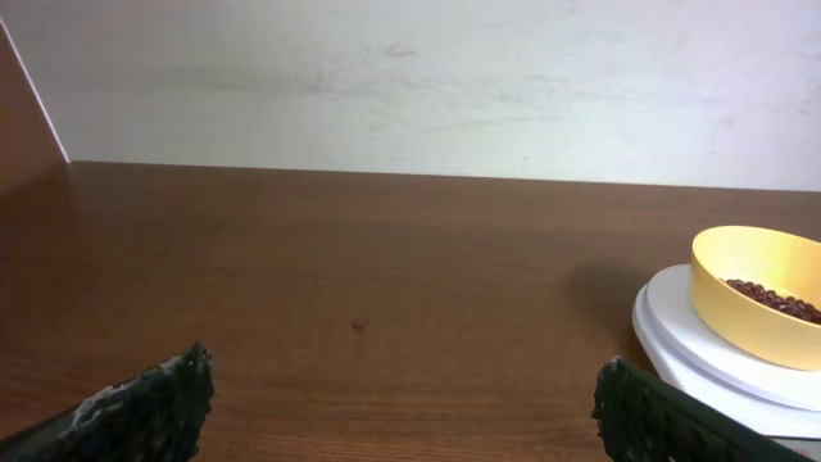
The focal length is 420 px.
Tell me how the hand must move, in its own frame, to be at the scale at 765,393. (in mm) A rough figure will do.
right: 225 mm, down: 135 mm, forward: 120 mm
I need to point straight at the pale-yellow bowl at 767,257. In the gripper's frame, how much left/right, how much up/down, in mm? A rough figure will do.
right: 283 mm, down: 90 mm
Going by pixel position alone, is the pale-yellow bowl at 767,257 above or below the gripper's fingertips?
above
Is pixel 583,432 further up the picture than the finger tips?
no
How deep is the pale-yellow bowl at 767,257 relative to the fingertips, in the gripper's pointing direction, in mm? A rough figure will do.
215 mm
